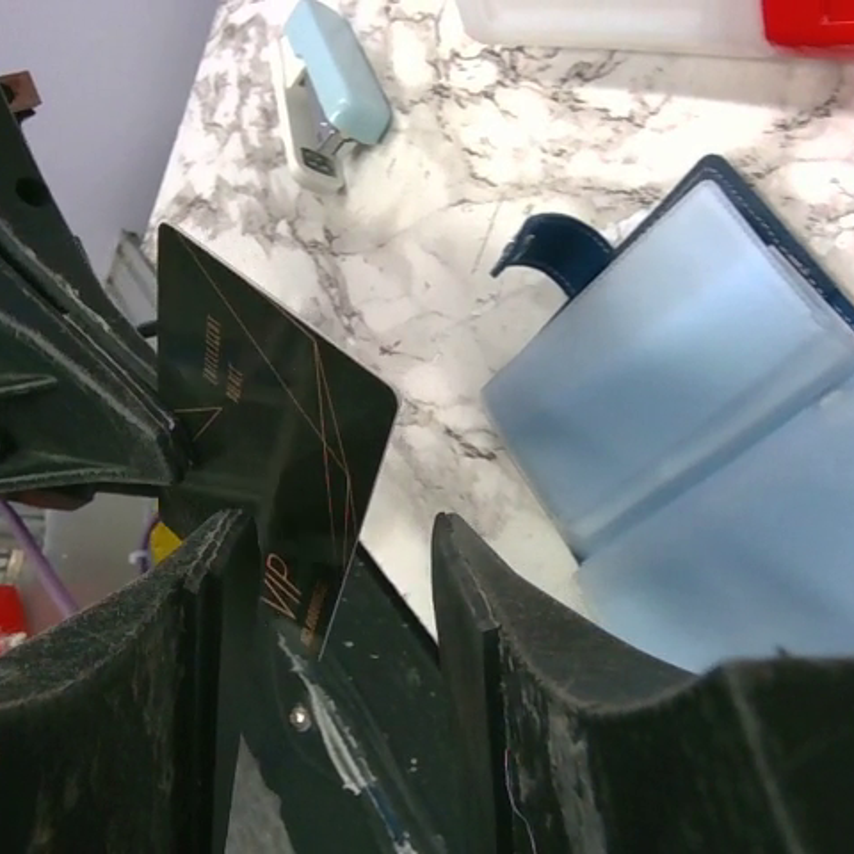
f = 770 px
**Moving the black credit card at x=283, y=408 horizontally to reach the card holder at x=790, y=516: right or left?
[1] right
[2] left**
1

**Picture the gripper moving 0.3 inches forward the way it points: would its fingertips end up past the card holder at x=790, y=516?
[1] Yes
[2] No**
2

